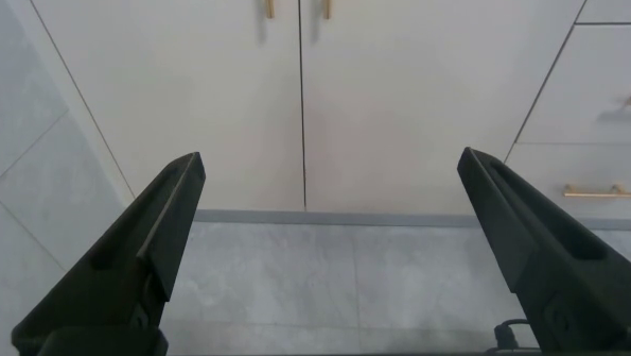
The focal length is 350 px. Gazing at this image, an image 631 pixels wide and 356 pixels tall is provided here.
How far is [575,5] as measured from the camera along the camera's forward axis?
51.3 cm

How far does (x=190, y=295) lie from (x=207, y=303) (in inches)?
1.89

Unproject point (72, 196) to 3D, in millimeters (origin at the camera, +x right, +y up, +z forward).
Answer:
(-472, -35, 654)

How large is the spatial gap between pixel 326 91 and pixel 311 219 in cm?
43.0

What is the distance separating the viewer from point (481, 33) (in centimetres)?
54.2

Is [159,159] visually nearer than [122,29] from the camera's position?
No

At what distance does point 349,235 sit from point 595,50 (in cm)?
63.9

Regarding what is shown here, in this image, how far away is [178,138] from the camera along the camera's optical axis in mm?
689

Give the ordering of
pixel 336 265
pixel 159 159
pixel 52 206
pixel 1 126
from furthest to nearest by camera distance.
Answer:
1. pixel 336 265
2. pixel 159 159
3. pixel 52 206
4. pixel 1 126

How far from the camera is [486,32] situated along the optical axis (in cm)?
54.1

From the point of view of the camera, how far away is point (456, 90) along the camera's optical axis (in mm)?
615

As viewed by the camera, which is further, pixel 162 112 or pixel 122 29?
pixel 162 112

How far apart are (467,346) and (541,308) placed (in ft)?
2.611

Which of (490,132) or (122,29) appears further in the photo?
(490,132)

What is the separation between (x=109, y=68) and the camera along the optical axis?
0.580 metres

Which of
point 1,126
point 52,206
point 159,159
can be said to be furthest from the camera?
point 159,159

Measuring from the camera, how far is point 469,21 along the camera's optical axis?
52.9cm

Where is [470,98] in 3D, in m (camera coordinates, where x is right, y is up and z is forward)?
(0.278, 0.143, 0.625)

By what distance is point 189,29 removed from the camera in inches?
21.12

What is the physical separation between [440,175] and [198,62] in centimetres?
54.3

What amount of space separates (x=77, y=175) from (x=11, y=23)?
278mm

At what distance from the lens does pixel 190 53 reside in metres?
0.564

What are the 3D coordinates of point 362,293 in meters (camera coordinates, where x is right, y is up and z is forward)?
(0.112, -0.280, 0.837)
